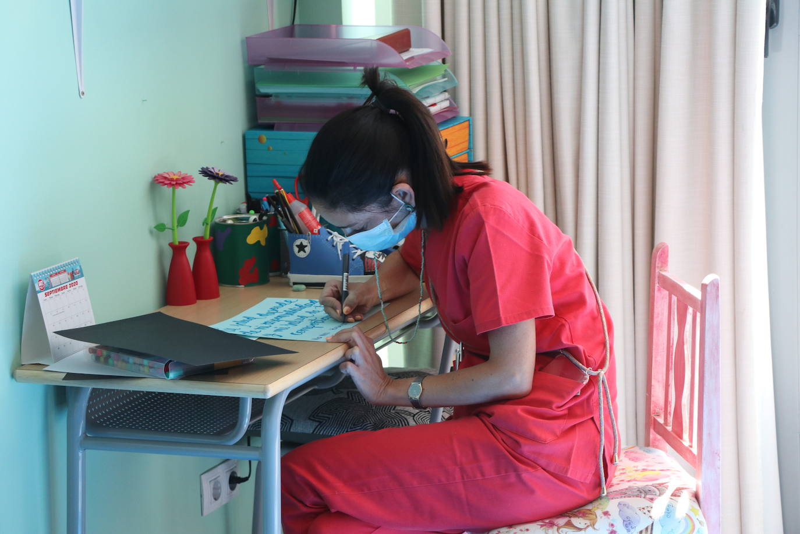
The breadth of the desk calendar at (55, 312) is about 0.1 meters.
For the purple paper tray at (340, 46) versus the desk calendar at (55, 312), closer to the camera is the desk calendar.
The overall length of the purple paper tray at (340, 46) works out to 0.3 meters.
